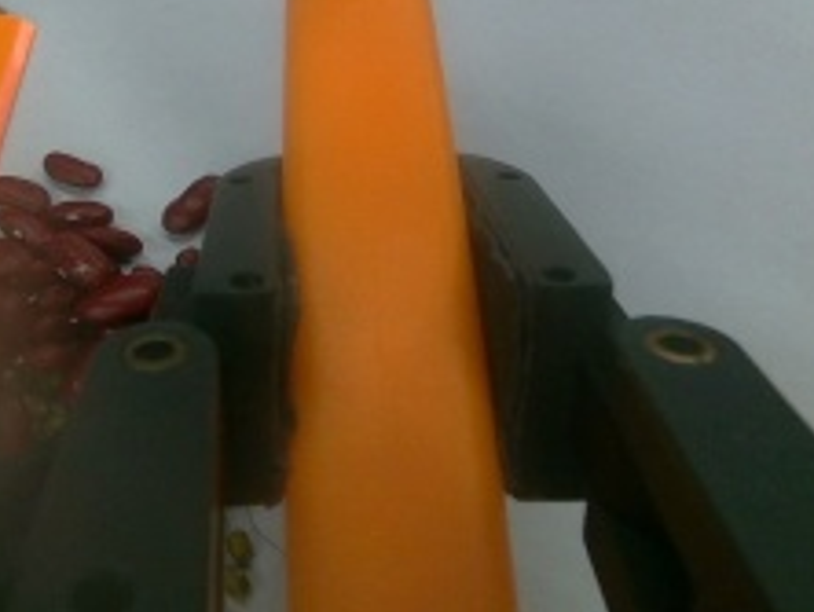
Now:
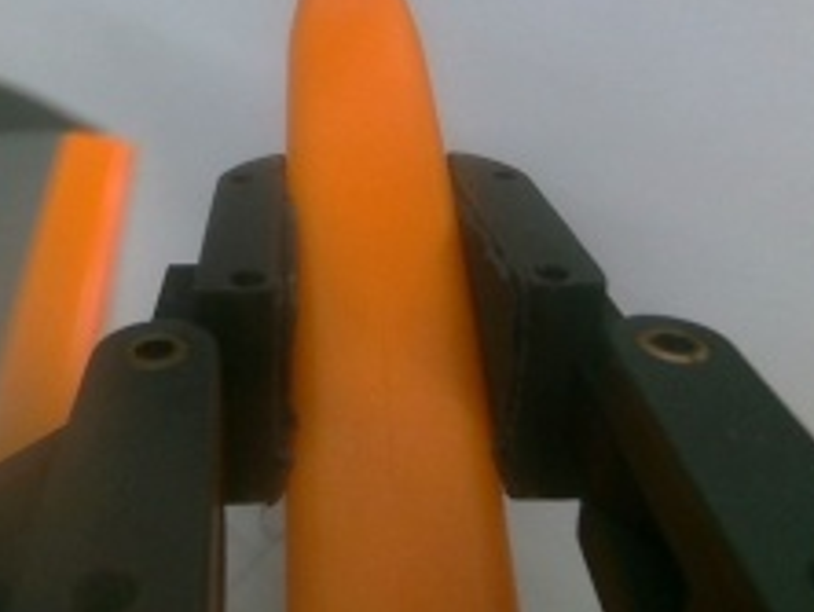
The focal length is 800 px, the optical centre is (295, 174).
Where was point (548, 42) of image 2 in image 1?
out of view
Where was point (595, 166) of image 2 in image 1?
out of view
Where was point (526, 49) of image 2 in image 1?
out of view
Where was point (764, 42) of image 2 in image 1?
out of view
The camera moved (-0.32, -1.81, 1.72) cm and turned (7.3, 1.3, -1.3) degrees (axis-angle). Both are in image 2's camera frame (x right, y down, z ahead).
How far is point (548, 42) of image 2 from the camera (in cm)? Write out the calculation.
Match in image 1: out of view, so can't triangulate
Depth by eye ≈ 23.3 cm
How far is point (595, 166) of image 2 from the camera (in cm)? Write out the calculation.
Match in image 1: out of view, so can't triangulate
Depth by eye ≈ 20.1 cm
